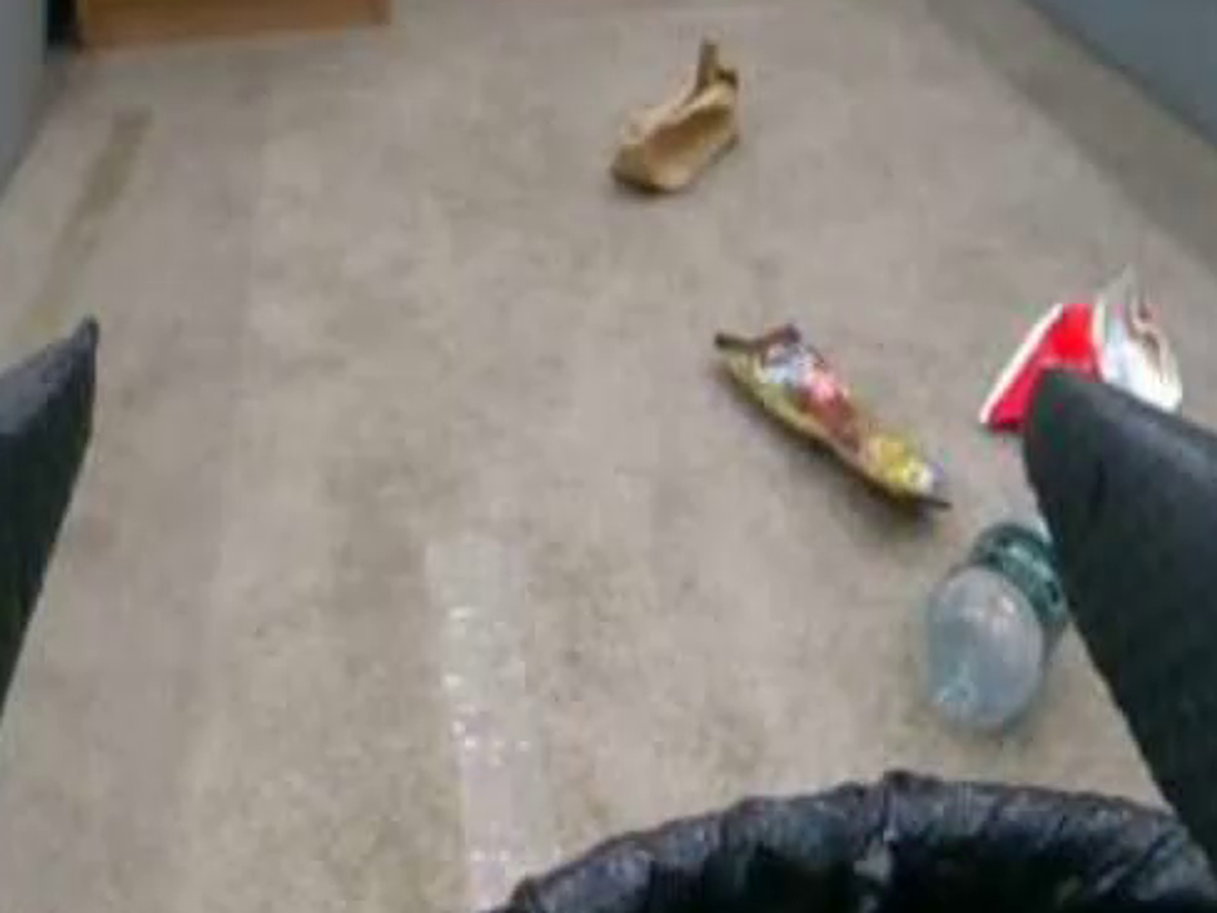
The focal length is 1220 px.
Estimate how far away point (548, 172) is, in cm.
120.5
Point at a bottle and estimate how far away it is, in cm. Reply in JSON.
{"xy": [994, 633], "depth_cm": 60.6}
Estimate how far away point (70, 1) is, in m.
1.590
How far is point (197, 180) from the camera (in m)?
1.237
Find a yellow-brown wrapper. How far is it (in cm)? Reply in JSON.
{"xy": [829, 416], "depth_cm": 85.0}
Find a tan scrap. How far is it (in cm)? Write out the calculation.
Position in the image: (680, 128)
Opposite edges: (633, 191), (737, 70)
Span in pixels = √((737 - 633)² + (191 - 70)²) = 160 px
Real span ≈ 16.0 cm
Depth = focal length · real span / span in pixels = 1220 · 16.0 / 160 = 122.0 cm
